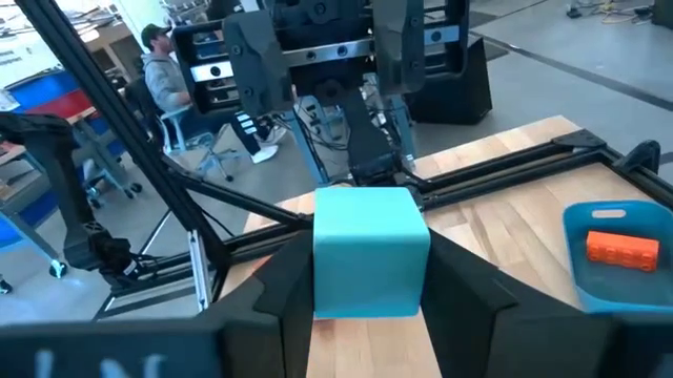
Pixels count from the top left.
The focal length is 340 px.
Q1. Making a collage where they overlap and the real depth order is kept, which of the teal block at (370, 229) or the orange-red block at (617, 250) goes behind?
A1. The orange-red block.

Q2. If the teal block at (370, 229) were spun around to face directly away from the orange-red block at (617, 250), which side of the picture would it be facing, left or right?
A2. Left.

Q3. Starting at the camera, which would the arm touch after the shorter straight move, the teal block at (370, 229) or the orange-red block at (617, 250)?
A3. The teal block.

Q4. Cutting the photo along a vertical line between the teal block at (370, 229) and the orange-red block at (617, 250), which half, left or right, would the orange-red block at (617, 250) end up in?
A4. Right.

